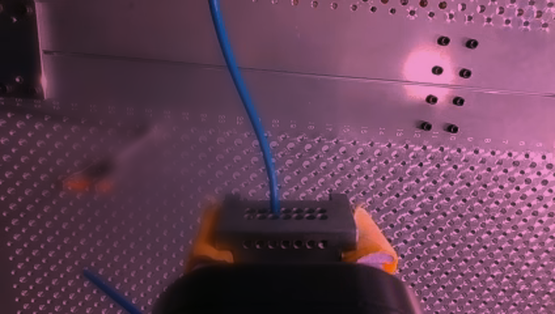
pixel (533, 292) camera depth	511 mm
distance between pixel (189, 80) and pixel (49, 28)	149 mm
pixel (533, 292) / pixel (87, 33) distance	615 mm
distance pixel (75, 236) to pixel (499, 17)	534 mm
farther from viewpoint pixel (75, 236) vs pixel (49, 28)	Pixel (75, 236)
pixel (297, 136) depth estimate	444 mm
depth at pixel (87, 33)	407 mm
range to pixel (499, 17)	405 mm
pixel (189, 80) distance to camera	423 mm
